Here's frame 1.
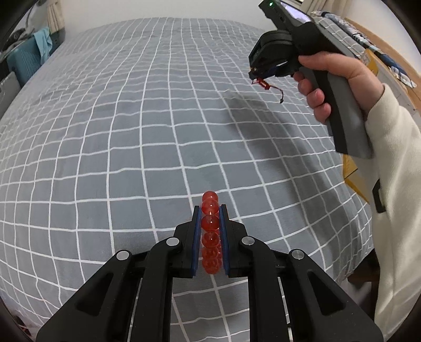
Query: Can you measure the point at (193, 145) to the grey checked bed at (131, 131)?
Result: It's about 9.3 cm.
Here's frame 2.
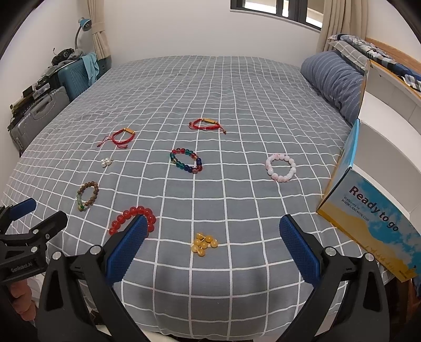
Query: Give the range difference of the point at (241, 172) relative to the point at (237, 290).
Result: Looks like 13.3 cm.
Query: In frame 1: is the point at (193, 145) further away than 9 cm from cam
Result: yes
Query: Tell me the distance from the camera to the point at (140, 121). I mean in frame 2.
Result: The point at (140, 121) sits about 41.2 cm away.
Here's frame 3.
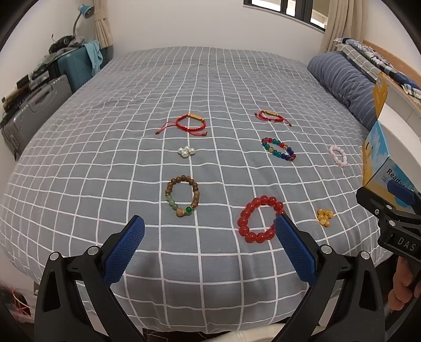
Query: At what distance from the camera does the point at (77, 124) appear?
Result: The point at (77, 124) sits about 35.4 cm away.
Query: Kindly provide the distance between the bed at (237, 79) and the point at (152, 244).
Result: My estimate is 67.9 cm.
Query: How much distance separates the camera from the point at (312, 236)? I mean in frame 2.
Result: It's 7.6 cm away.
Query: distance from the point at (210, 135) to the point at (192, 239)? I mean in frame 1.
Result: Roughly 17.6 cm.
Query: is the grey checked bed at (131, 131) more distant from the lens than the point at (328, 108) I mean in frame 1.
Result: yes
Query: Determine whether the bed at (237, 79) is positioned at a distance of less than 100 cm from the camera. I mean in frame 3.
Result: yes
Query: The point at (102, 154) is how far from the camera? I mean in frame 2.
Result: 31.6 cm, roughly.
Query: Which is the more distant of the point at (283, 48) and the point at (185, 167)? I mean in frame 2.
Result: The point at (283, 48) is further away.
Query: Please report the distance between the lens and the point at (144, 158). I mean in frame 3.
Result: Roughly 27.2 cm from the viewpoint.
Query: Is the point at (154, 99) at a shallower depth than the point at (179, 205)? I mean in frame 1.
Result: no
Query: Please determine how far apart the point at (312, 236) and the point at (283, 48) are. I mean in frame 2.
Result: ~129.4 cm
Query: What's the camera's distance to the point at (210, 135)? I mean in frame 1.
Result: That's 22.9 cm.
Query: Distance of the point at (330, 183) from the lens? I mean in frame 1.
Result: Maybe 22.8 cm.
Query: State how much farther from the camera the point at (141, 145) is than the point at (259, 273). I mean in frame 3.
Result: Something like 12.9 cm.
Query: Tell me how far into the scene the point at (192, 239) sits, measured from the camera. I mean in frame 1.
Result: Maybe 7.6 cm.
